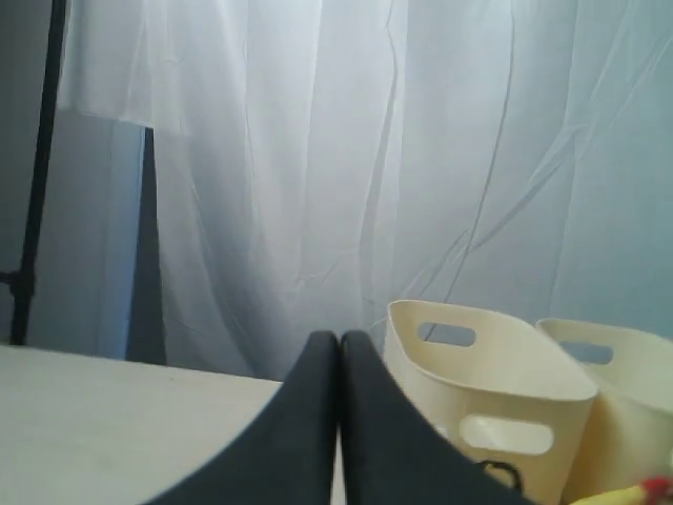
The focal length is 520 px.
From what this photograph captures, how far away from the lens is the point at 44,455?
1.612ft

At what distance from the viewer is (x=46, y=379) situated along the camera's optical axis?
2.077 feet

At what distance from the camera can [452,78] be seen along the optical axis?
765mm

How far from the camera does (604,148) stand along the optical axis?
0.773 meters

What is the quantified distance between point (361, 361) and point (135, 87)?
87.0 cm

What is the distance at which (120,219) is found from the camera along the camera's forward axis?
3.456 feet

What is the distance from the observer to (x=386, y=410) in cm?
8.2

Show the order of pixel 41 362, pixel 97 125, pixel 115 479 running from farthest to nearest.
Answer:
1. pixel 97 125
2. pixel 41 362
3. pixel 115 479

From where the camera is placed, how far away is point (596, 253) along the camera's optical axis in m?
0.796

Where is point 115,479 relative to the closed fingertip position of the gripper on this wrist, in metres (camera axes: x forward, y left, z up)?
(0.352, 0.200, -0.194)

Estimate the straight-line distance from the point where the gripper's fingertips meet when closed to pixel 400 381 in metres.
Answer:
0.375

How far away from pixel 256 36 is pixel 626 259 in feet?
2.152

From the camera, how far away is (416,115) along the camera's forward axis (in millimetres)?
776

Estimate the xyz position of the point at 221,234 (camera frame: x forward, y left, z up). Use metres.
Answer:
(0.896, 0.196, -0.009)

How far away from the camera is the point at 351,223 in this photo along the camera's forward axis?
820 mm

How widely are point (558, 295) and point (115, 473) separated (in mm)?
653

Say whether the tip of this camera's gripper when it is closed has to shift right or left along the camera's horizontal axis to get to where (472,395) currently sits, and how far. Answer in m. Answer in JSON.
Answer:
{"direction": "right", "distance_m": 0.112}

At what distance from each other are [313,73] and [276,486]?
2.526ft

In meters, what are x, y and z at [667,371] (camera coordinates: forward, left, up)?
(0.636, -0.404, -0.174)

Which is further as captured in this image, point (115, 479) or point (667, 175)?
point (667, 175)

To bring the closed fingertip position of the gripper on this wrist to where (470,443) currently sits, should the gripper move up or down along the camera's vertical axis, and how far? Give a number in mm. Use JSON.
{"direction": "down", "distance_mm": 145}

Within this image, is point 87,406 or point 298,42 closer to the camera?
point 87,406

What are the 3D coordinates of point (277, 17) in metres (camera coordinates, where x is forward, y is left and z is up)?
(0.777, 0.086, 0.316)

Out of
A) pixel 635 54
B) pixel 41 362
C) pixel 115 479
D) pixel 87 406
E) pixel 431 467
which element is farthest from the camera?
pixel 635 54

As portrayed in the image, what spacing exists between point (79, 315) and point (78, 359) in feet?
1.531

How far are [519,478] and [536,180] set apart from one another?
1.551 feet

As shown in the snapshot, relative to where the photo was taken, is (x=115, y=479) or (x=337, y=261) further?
(x=337, y=261)
